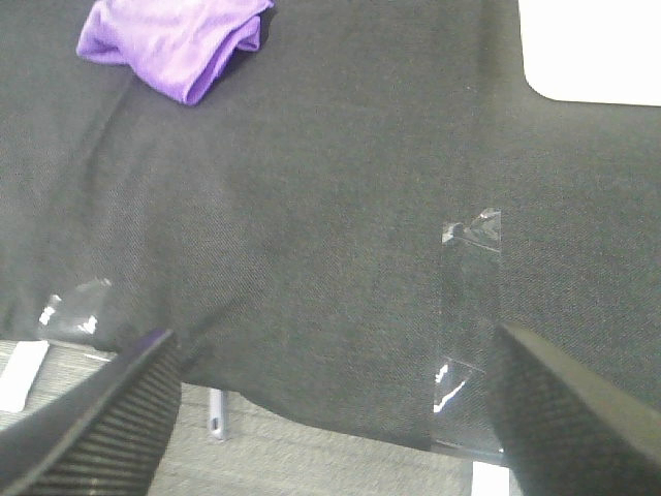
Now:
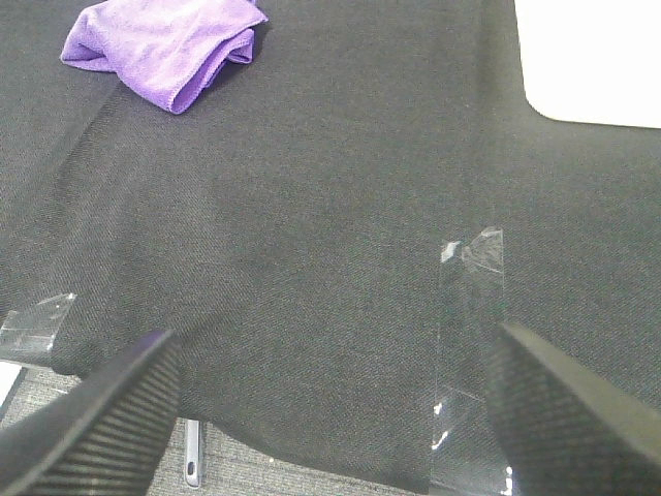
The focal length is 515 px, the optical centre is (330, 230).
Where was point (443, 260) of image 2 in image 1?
[444, 241]
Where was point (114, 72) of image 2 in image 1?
[128, 66]
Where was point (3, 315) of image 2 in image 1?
[46, 299]
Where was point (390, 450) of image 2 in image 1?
[397, 414]
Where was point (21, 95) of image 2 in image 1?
[43, 90]
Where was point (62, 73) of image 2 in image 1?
[79, 68]
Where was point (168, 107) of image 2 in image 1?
[183, 99]
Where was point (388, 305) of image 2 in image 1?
[394, 284]
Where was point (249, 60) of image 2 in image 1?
[256, 47]
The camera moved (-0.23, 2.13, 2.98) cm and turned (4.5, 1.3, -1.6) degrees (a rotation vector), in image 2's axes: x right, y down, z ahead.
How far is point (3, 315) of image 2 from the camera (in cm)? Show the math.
Match in image 1: (46, 299)
Lens distortion: small
With the camera's turn undone = (46, 299) rotated by (-4.5, -1.3, 1.6) degrees = (24, 333)
Shift in x = 24 − 3 = 21 px
Pixels from centre = 24 − 330 = -306 px
Depth = (focal length × move right − pixels from centre × move ahead) / shift = (515 × (-0.23) − (-306) × 2.98) / 21 = (-118.45 − (-911.88)) / 21 = 793.43 / 21 = 37.8 cm
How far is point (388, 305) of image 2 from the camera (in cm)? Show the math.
Match in image 1: (394, 284)
Lens distortion: small
With the camera's turn undone = (394, 284) rotated by (-4.5, -1.3, 1.6) degrees = (381, 327)
Shift in y = 327 − 305 = 22 px
Pixels from centre = 327 − 230 = 97 px
Depth = (focal length × move down − pixels from centre × move ahead) / shift = (515 × 2.13 − 97 × 2.98) / 22 = (1096.95 − 289.06) / 22 = 807.89 / 22 = 36.7 cm
